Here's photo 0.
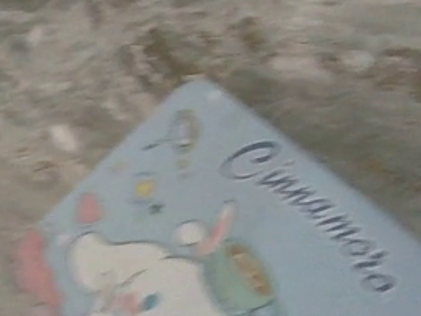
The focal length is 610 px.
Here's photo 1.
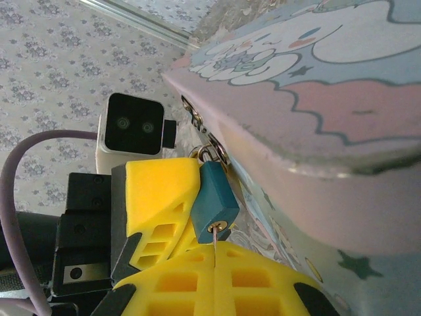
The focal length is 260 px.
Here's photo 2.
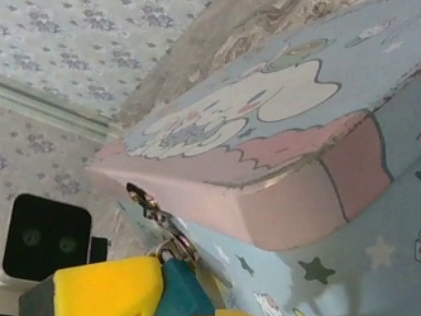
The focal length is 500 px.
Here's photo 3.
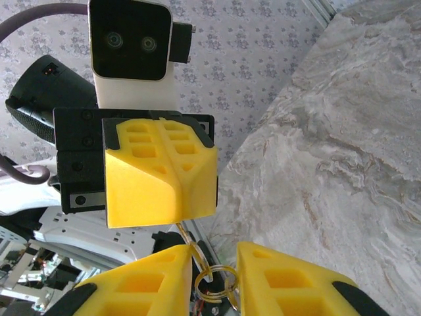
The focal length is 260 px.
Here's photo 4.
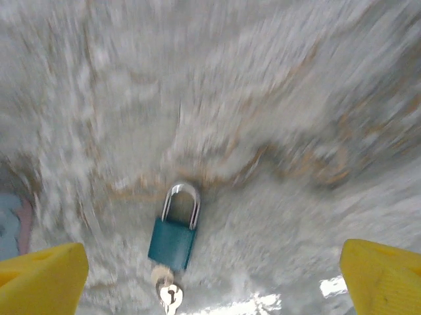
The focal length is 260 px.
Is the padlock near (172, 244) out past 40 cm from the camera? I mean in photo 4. No
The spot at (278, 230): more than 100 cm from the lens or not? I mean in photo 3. No
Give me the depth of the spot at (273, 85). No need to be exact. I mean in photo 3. 82 cm
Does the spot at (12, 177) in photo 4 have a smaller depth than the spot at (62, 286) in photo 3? Yes
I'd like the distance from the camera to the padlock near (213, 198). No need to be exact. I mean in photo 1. 10 cm
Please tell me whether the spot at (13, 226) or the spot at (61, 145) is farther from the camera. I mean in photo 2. The spot at (61, 145)
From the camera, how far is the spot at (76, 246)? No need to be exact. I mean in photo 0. 26 cm
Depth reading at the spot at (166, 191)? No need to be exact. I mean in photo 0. 26 cm
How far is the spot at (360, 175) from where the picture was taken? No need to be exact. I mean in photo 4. 13 cm
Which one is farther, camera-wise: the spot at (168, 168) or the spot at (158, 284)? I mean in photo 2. The spot at (158, 284)
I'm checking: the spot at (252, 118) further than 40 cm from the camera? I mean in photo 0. No
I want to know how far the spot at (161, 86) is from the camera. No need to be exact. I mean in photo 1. 77 cm
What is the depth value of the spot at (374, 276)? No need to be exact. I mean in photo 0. 21 cm
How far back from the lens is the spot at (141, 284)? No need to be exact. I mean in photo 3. 7 cm
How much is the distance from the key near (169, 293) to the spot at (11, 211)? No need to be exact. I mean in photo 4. 12 cm
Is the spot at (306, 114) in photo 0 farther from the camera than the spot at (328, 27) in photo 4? Yes
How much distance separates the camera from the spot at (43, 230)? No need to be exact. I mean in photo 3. 42 cm
